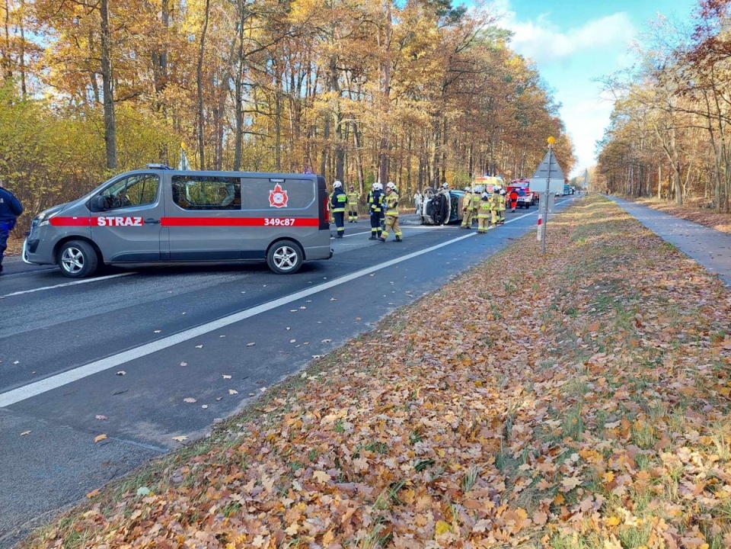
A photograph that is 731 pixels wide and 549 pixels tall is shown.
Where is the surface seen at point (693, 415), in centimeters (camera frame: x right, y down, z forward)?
(225, 96, 349)

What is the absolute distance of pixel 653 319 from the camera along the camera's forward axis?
595 centimetres

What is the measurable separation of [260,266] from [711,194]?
4933 cm

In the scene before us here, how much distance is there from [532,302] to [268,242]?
544cm

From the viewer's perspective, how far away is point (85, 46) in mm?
18172

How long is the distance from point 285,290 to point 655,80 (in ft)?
94.3

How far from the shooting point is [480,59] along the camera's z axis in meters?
35.8

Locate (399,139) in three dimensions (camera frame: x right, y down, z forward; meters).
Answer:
(2.11, -8.36, 31.66)

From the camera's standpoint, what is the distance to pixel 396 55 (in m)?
28.3

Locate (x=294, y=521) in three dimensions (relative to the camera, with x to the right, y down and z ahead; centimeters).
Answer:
(-39, 137, 282)

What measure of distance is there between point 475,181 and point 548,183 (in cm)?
2632

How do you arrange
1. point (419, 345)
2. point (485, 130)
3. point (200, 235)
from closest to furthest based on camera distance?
point (419, 345)
point (200, 235)
point (485, 130)

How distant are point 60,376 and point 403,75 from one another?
94.8ft

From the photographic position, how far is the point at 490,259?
42.8 ft

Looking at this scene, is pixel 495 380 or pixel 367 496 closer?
pixel 367 496

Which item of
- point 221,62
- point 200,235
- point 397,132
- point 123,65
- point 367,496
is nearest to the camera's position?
point 367,496

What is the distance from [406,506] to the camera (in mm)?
2992

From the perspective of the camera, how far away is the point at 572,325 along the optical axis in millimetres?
6379

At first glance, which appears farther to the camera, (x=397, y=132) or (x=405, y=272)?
(x=397, y=132)

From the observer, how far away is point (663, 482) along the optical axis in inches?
111

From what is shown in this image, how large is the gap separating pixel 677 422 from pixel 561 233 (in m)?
16.9

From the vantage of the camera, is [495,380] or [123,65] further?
[123,65]

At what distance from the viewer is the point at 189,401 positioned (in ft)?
14.8
